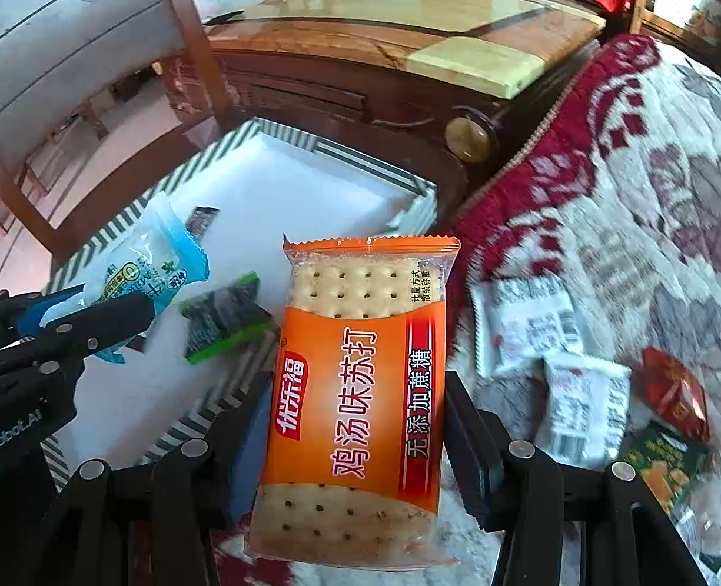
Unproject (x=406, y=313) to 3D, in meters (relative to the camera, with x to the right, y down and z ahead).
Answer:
(0.015, 0.007, 0.118)

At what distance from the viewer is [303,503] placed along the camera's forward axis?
0.09m

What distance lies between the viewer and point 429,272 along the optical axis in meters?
0.13

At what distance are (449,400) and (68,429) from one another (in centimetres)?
27.7

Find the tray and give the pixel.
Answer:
(219, 403)

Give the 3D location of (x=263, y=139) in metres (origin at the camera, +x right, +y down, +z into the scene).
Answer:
(-0.102, -0.164, 0.352)

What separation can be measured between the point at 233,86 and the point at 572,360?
1.03m

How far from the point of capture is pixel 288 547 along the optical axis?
0.280ft

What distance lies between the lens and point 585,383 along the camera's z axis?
0.590 feet

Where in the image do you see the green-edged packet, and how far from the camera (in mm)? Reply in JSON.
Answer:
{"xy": [224, 324], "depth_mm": 207}

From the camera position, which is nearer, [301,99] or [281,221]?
[281,221]

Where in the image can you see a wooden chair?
[65, 27]

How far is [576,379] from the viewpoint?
18.3cm

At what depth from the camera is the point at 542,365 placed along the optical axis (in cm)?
20.6

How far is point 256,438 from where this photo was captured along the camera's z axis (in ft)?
0.29

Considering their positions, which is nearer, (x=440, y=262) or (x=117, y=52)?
(x=440, y=262)

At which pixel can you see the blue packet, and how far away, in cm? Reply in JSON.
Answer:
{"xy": [148, 268], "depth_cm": 14.1}

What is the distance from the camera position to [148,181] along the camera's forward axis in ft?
1.25

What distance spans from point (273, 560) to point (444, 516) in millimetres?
101

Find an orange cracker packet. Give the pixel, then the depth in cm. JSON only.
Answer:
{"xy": [360, 398], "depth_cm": 10.6}

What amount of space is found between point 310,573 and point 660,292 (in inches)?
12.67

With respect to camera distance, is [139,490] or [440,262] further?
[440,262]
